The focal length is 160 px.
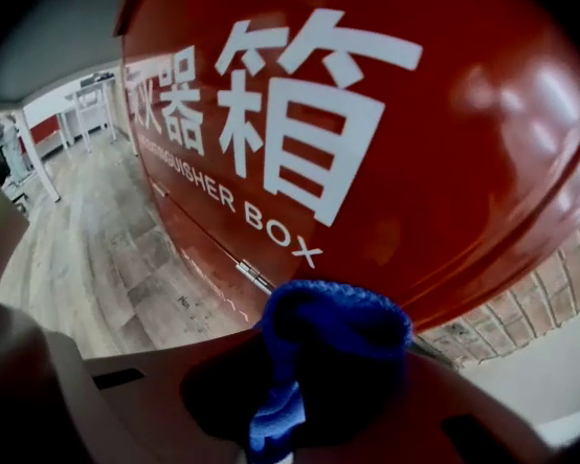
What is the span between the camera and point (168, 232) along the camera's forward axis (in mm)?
268

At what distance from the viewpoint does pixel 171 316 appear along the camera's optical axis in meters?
0.311

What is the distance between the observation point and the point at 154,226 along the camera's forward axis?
19.22 inches

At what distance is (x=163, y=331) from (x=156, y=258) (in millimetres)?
237

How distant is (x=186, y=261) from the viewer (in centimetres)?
29.9

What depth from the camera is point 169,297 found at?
0.341 meters

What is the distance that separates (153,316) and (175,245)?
22.2cm

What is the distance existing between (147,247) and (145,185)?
1.509ft

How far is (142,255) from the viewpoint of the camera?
0.402m

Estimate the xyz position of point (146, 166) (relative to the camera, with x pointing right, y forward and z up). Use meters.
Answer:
(-0.187, 0.158, 0.092)

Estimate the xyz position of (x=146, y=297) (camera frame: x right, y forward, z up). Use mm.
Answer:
(-399, 320, -174)

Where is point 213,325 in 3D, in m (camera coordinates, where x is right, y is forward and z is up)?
(-0.191, 0.328, -0.228)

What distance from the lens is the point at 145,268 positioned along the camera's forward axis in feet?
1.230

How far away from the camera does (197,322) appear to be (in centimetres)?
32.3

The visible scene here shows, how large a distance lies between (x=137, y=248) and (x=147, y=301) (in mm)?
209

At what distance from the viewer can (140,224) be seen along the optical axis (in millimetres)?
479
